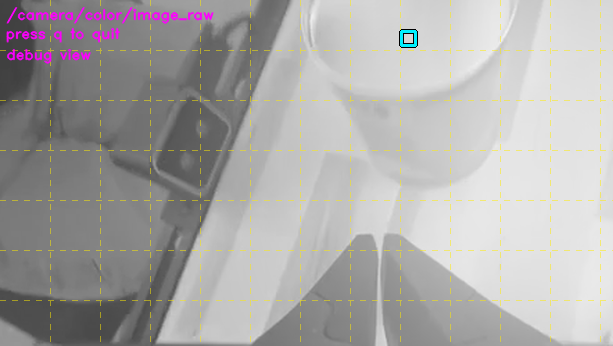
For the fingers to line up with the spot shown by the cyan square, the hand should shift 1.1 cm right.
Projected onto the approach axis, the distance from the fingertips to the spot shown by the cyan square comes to 4.7 cm.
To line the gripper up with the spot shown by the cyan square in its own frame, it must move 4.7 cm up.
